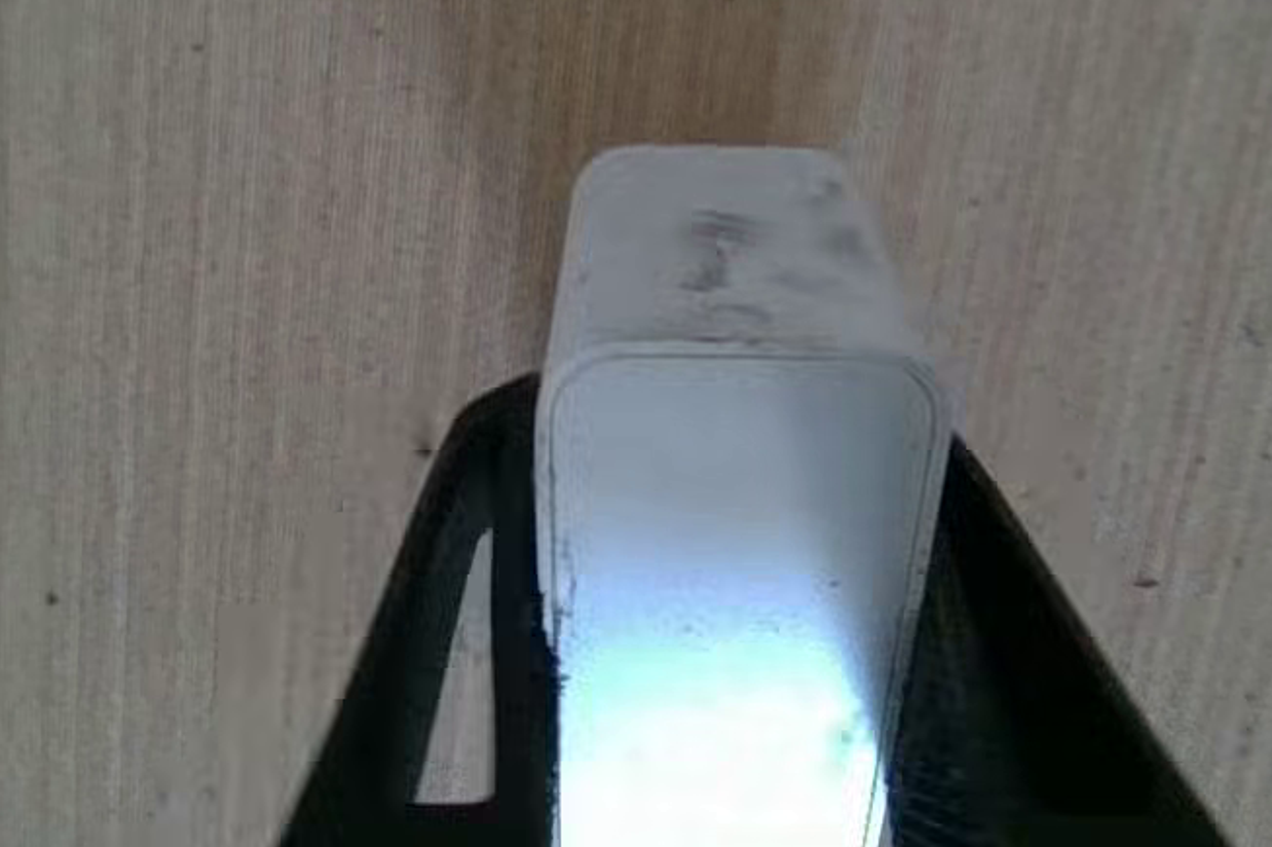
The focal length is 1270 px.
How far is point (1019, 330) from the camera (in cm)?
15.8
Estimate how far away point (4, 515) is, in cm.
16.6
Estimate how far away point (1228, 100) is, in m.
0.152
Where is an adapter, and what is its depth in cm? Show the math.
Location: (735, 544)
Edges: (538, 562), (928, 562)
Span in the image = 928 - 538 = 390 px
Real span ~ 3.0 cm
Distance from the camera = focal length * real span / span in the image = 1270 * 3.0 / 390 = 9.8 cm
